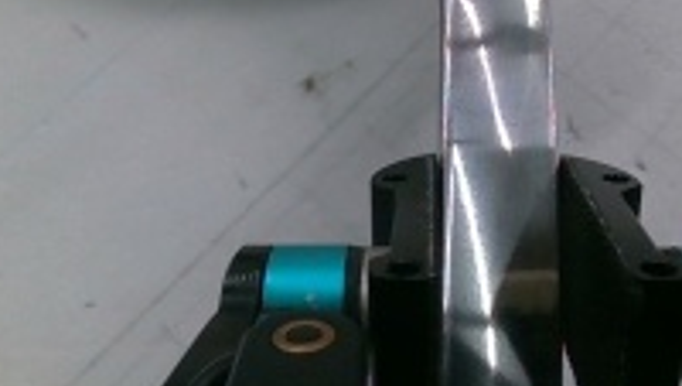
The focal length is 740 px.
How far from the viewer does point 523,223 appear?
3.58 inches

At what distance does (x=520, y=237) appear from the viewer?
0.090 meters

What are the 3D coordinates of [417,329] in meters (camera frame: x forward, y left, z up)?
(0.076, -0.008, -0.014)

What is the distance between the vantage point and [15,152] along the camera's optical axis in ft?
0.556

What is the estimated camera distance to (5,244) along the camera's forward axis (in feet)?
0.529

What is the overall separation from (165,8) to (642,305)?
0.141 metres

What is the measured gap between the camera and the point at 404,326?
76 mm

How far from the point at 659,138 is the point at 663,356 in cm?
9.6

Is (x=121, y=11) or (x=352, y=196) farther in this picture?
(x=121, y=11)

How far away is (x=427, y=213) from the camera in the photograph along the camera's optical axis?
8.6 cm

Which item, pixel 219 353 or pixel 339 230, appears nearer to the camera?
pixel 219 353

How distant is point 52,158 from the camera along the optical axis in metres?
0.168

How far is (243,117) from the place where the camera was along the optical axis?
167mm

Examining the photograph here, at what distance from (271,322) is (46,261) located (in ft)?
0.335

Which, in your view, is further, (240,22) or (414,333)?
(240,22)

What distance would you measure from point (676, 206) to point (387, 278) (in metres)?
0.100

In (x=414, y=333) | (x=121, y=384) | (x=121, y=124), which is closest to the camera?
(x=414, y=333)

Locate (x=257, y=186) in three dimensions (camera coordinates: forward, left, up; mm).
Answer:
(161, 17, 1)

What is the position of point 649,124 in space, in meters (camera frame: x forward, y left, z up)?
(0.157, -0.068, 0.015)

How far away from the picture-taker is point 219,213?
15.9cm

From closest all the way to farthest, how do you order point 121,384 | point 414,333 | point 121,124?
point 414,333 → point 121,384 → point 121,124

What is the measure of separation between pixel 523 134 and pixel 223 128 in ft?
0.286

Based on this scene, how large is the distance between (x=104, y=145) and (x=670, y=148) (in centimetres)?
12.3
